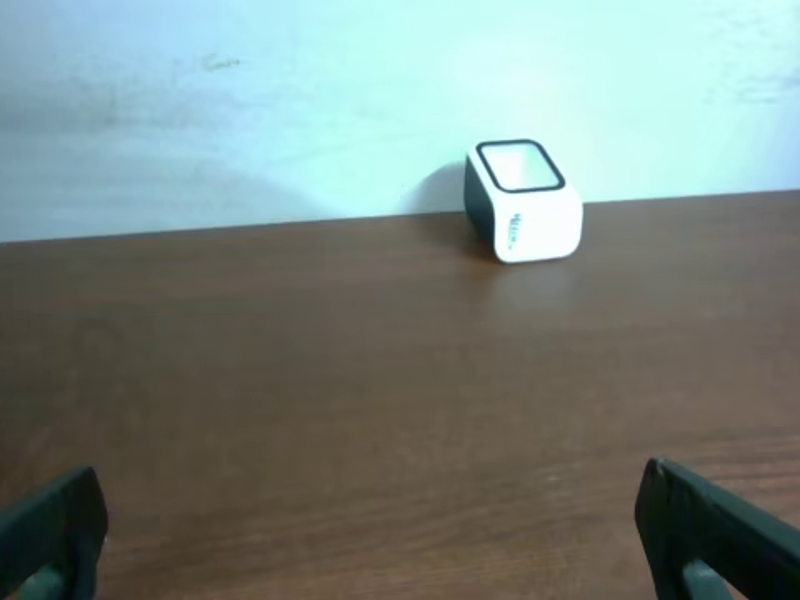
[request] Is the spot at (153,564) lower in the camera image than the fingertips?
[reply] Yes.
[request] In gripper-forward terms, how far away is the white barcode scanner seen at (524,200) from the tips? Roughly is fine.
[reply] 42 centimeters from the fingertips.
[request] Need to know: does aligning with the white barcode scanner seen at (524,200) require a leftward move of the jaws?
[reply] No.
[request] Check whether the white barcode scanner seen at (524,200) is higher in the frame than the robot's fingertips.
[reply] Yes.
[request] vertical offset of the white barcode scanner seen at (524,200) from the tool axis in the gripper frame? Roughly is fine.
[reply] It's 6 centimeters down in the gripper's frame.
